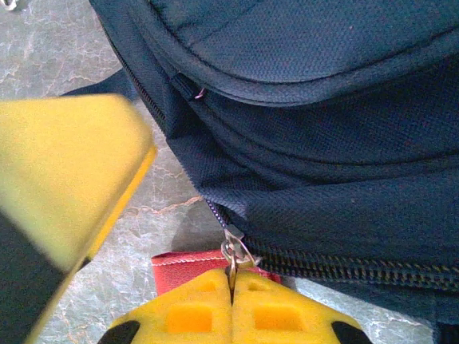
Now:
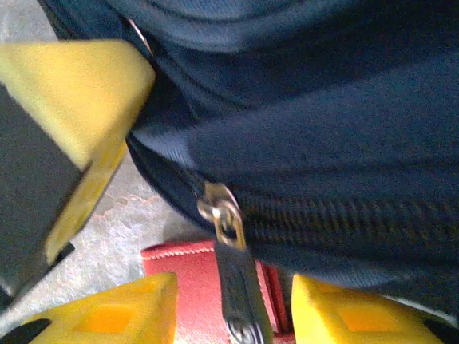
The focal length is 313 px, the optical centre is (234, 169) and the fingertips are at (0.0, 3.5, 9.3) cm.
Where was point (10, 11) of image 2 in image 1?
[38, 29]
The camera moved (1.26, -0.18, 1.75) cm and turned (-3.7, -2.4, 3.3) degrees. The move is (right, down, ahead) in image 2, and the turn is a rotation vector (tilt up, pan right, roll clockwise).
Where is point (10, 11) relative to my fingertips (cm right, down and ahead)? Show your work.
In image 1: (38, 29)
Lens distortion: small
With the camera's turn undone = (38, 29) rotated by (3.7, 2.4, -3.3) degrees = (42, 19)
Parallax in x = 42 - 10 = 32 px
Pixels from centre = 42 - 234 = -192 px
Depth = (focal length × move right - pixels from centre × move ahead) / parallax = (313 × 1.26 - (-192) × 1.75) / 32 = (394.38 - (-336)) / 32 = 730.38 / 32 = 22.8 cm
Right of the camera ≈ -16.5 cm
Down from the camera ≈ -11.7 cm
Offset = (right, down, depth) - fingertips = (-16.5, -11.7, 22.8) - (0.0, 3.5, 9.3) = (-16.5, -15.2, 13.5) cm
Is that point where the fingertips would close? no
